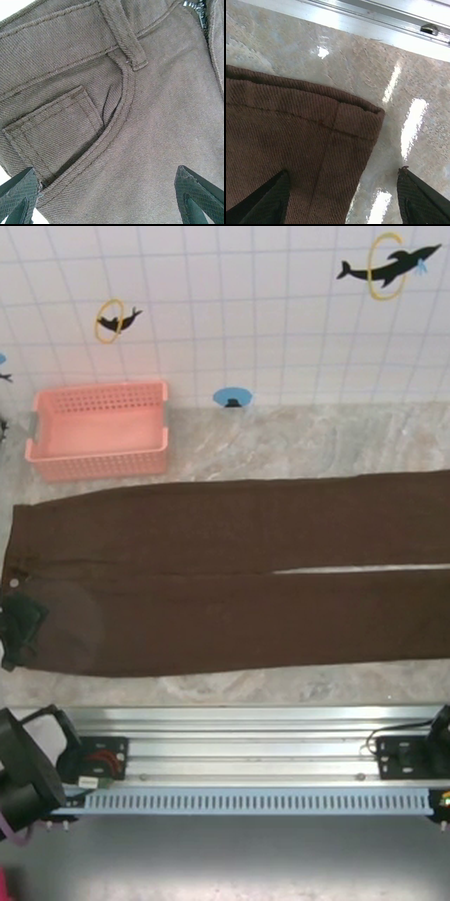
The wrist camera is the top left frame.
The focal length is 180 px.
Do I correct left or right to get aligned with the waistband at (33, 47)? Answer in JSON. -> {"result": "left"}
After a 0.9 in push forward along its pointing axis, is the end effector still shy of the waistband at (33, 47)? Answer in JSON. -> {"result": true}
